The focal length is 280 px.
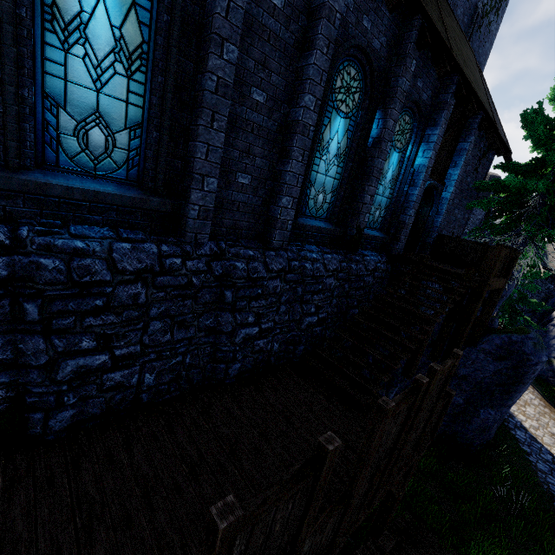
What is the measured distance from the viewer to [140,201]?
172 inches

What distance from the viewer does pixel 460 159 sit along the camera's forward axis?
1120 centimetres

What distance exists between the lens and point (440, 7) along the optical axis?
822 cm

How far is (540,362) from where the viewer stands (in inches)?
424

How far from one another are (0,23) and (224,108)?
8.48ft

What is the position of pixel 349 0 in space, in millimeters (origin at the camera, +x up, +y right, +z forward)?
(5698, 1471, 5707)

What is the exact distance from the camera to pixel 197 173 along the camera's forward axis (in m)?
4.52

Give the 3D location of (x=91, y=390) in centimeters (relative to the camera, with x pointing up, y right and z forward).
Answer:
(-172, -283, 421)

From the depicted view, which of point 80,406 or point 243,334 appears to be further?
point 243,334

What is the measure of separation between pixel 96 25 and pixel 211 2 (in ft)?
5.32

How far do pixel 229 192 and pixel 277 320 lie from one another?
10.2 ft

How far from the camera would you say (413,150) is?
9203 millimetres

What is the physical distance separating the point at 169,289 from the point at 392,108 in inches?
277

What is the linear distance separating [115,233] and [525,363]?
564 inches

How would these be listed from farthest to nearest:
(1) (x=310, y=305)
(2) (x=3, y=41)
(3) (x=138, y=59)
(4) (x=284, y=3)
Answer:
1. (1) (x=310, y=305)
2. (4) (x=284, y=3)
3. (3) (x=138, y=59)
4. (2) (x=3, y=41)

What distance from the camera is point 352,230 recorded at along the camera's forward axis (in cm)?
808

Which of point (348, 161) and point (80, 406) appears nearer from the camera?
point (80, 406)

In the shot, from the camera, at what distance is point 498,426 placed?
45.1 feet

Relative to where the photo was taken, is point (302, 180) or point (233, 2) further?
point (302, 180)

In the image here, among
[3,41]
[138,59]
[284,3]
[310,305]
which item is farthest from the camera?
[310,305]

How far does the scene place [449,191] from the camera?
37.7ft

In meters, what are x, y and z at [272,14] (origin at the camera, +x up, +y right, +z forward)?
(4.58, -0.08, 4.83)

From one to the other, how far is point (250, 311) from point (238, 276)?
921mm
